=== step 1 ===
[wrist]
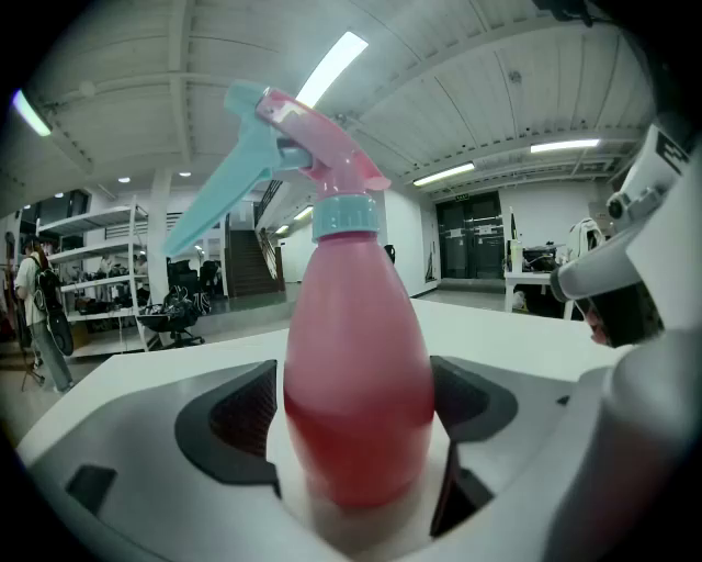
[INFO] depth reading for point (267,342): 0.369 m.
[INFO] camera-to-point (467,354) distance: 0.253 m.
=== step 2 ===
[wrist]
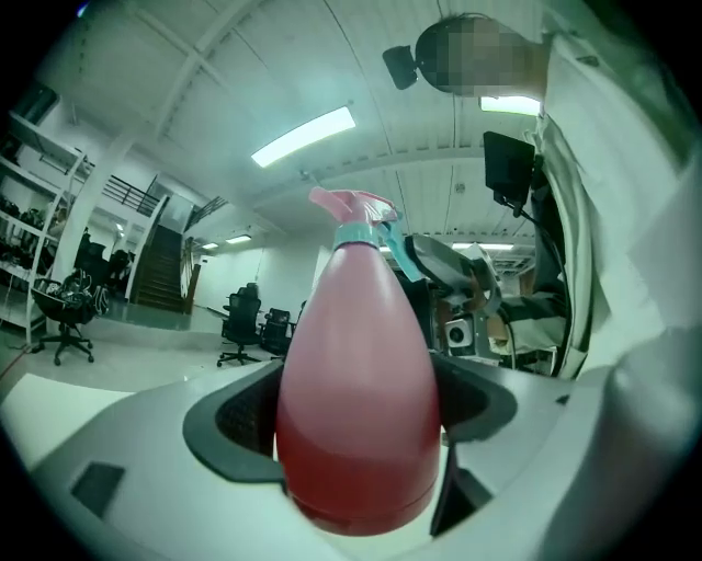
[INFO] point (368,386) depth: 0.069 m.
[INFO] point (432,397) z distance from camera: 0.077 m.
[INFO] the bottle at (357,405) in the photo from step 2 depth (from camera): 0.066 m.
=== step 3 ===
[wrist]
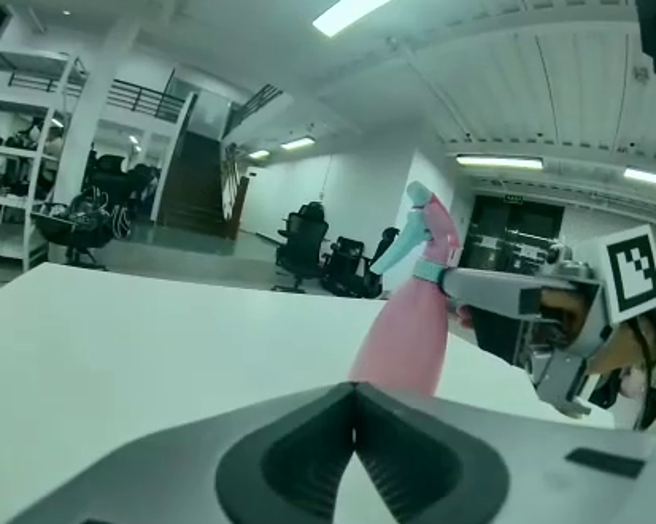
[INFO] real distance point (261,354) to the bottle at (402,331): 0.251 m.
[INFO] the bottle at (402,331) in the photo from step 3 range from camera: 0.174 m.
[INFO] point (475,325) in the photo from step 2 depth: 0.150 m.
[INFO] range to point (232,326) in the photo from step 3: 0.405 m.
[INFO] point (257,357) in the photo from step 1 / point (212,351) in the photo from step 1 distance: 0.125 m.
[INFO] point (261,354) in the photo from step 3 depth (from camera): 0.347 m.
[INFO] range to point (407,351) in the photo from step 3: 0.167 m.
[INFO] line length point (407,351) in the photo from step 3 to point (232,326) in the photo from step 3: 0.333 m.
